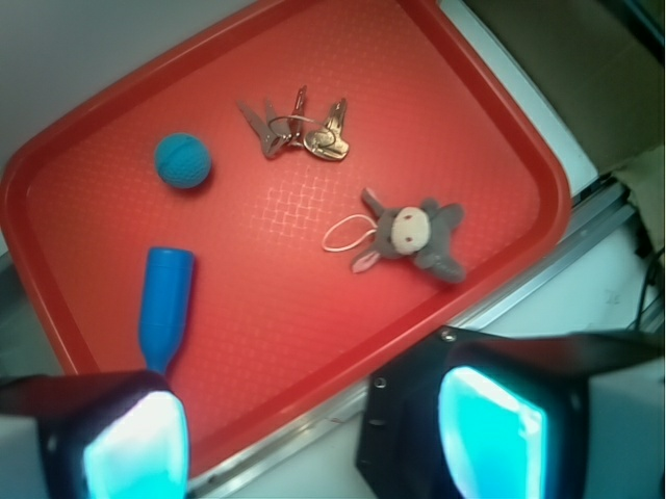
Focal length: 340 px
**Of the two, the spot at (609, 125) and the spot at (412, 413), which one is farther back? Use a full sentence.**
Of the spot at (609, 125) and the spot at (412, 413), the more distant from the viewpoint is the spot at (609, 125).

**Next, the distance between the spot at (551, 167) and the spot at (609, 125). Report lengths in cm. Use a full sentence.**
The spot at (609, 125) lies at a distance from the spot at (551, 167) of about 6.9 cm.

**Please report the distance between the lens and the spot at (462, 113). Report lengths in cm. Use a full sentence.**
From where the picture was taken, the spot at (462, 113) is about 27.5 cm away.

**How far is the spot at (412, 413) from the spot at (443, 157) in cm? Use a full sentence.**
The real-world distance between the spot at (412, 413) and the spot at (443, 157) is approximately 19.3 cm.

